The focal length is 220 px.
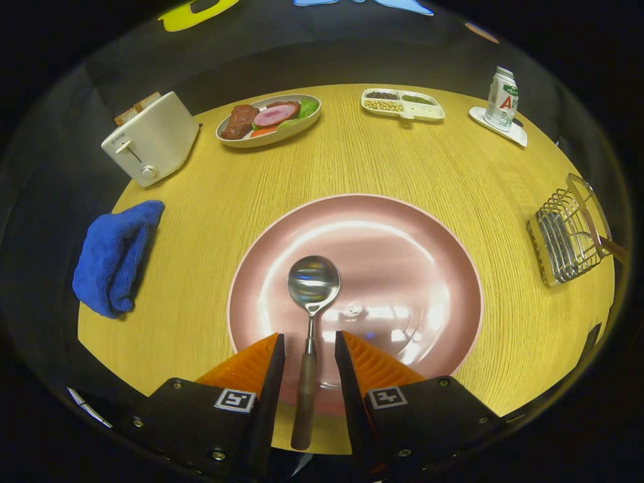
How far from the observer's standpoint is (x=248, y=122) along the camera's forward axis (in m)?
0.32

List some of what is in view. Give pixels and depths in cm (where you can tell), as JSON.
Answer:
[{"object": "coaster", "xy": [514, 133]}, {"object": "divided snack tray", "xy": [404, 104], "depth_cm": 31.2}, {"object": "wire cutlery holder", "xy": [563, 239]}, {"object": "white toaster", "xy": [151, 137], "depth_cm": 21.8}, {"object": "round wooden table", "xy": [198, 221], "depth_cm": 24.8}, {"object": "blue cloth", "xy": [114, 258]}]

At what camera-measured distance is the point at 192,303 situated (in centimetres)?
19.3

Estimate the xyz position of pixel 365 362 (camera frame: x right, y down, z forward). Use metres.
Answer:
(0.025, 0.075, 0.098)

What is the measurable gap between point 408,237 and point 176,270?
259 mm

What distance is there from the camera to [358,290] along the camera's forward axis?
0.577ft

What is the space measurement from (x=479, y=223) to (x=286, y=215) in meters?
0.21

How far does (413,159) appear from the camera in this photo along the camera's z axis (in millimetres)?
248

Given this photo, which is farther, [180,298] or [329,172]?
[329,172]

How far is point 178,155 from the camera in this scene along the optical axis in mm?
291

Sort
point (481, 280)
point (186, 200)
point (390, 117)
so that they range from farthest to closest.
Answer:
point (390, 117) > point (186, 200) > point (481, 280)

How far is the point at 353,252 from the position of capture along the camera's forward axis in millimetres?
191

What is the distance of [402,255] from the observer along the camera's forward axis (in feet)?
0.60

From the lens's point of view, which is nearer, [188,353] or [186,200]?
[188,353]

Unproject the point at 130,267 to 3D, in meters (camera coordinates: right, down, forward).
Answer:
(-0.243, 0.037, 0.191)

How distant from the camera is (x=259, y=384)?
7.6 centimetres

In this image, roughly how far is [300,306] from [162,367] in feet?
0.65

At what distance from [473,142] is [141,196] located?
630mm
